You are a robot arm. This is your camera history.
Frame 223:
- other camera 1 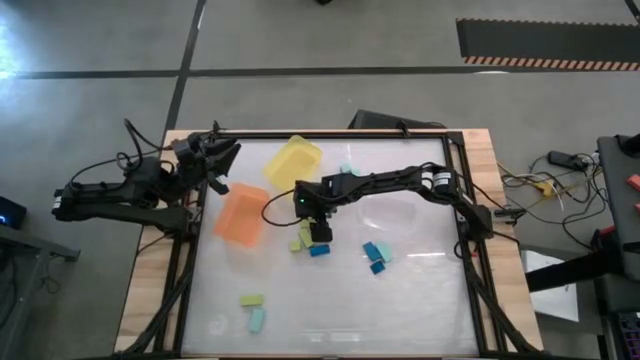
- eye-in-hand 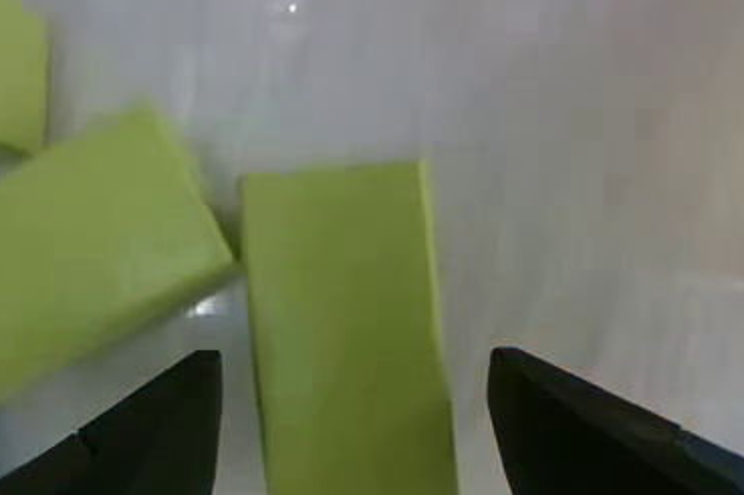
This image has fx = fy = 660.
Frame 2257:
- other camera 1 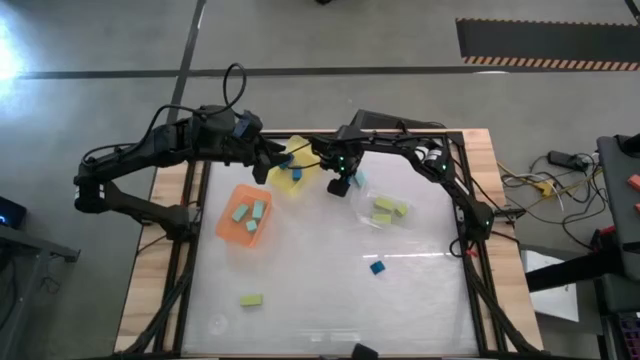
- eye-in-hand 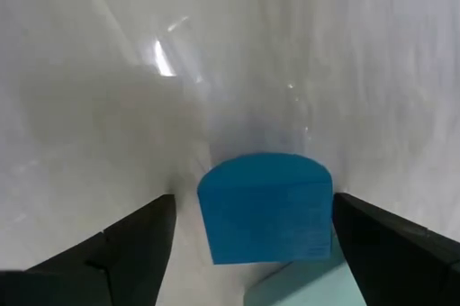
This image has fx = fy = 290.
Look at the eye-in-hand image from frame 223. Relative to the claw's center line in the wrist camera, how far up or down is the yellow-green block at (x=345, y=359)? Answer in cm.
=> Up: 0.6 centimetres.
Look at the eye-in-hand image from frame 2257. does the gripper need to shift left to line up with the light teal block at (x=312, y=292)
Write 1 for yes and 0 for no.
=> 0
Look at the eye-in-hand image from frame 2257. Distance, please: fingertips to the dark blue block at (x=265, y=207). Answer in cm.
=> Approx. 1.7 centimetres.
